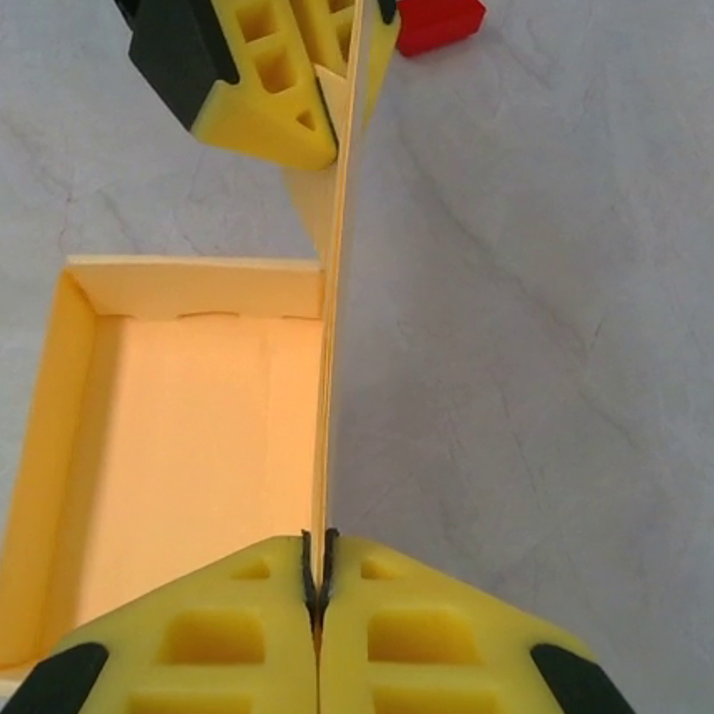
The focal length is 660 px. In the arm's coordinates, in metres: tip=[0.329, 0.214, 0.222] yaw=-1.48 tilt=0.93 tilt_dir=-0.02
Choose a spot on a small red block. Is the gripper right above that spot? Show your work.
Small red block: pixel (440, 17)
Where the gripper would land: (245, 632)
Error right in the image ≈ 0.116 m
Error up in the image ≈ 0.376 m
Image right, in the arm's axes = (cos(yaw), sin(yaw)) = (cos(-1.48), sin(-1.48)) = (0.091, -0.996)
Image up, in the arm's axes = (-sin(yaw), cos(yaw)) = (0.996, 0.091)
Move = error right * image right + error up * image up = 0.116 * (0.091, -0.996) + 0.376 * (0.996, 0.091) = (0.385, -0.081) m
New position = tip + move = (0.329, 0.214) + (0.385, -0.081) = (0.714, 0.133) m
Length of the move = sqrt(0.385^2 + (-0.081)^2) = 0.393 m
Lined up (within 0.02 m)? 0.393 >= 0.02, so no
